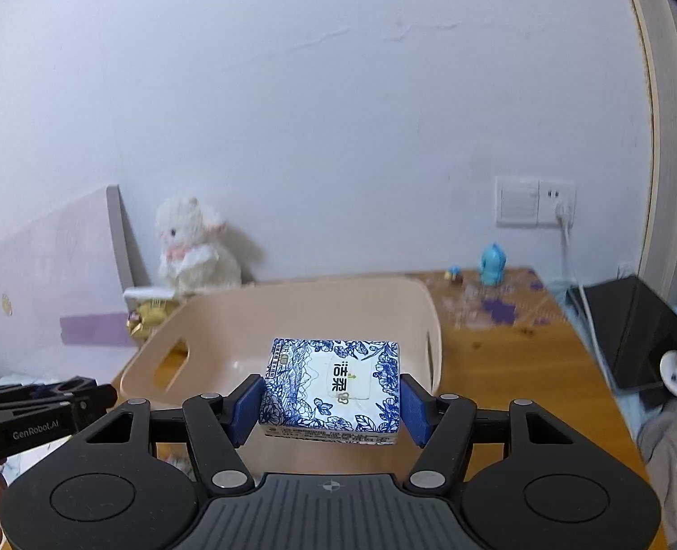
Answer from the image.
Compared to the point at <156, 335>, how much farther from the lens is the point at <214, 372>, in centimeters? 8.8 cm.
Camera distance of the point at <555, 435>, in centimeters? 6.7 cm.
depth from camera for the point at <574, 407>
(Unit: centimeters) 29.1 cm.
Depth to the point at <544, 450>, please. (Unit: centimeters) 5.8 cm.
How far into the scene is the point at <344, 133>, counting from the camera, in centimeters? 55.3 cm.
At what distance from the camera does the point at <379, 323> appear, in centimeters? 40.0 cm.
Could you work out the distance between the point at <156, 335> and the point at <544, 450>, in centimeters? 38.3 cm.
